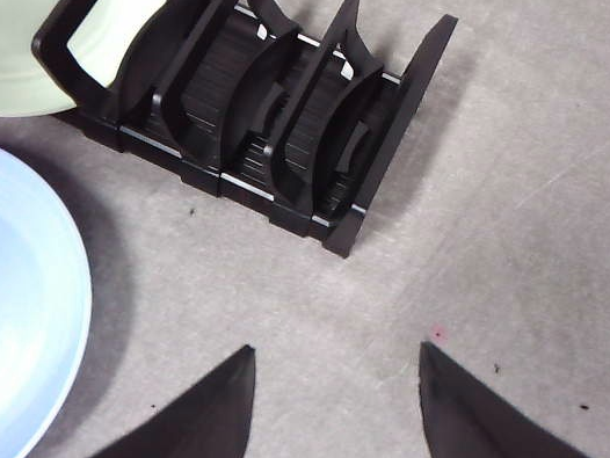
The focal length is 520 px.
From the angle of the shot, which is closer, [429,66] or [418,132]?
[429,66]

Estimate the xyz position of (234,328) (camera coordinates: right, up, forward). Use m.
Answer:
(-0.039, -0.056, 0.294)

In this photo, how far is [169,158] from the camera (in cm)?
30.3

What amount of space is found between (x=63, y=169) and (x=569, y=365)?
316 mm

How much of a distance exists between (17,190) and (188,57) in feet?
0.382

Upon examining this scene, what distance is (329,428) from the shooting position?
0.280 m

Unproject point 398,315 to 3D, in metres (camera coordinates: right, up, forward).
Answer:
(0.054, -0.050, 0.299)

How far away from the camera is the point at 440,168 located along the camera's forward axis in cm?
32.6

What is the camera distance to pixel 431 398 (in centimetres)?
10.4

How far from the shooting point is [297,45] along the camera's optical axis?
32.6 centimetres

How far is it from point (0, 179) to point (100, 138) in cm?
5.6

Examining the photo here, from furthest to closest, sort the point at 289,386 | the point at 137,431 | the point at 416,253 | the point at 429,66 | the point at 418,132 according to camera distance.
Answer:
the point at 418,132 → the point at 416,253 → the point at 289,386 → the point at 429,66 → the point at 137,431

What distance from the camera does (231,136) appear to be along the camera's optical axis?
29.2cm

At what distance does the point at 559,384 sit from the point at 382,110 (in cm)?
19.0

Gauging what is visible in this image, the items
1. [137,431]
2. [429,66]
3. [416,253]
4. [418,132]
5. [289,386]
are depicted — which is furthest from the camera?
[418,132]

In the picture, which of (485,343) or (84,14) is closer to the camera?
(84,14)

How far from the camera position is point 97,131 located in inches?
12.12

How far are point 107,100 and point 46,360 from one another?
14.1cm

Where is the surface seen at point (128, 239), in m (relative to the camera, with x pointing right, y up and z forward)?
(-0.101, -0.006, 0.306)

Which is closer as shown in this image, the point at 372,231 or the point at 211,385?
the point at 211,385

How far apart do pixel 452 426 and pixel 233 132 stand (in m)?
0.230

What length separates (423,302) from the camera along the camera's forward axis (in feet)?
0.989

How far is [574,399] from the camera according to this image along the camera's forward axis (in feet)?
0.944
